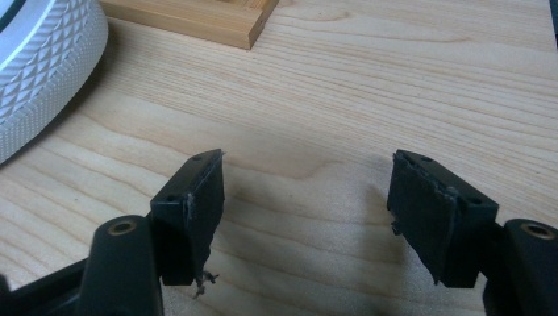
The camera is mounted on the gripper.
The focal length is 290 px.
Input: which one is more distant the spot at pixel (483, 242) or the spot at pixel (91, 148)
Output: the spot at pixel (91, 148)
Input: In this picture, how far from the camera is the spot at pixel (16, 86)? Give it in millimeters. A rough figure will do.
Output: 103 mm
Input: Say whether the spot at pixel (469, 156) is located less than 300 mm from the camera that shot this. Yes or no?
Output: yes
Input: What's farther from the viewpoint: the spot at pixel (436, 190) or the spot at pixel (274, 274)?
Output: the spot at pixel (274, 274)
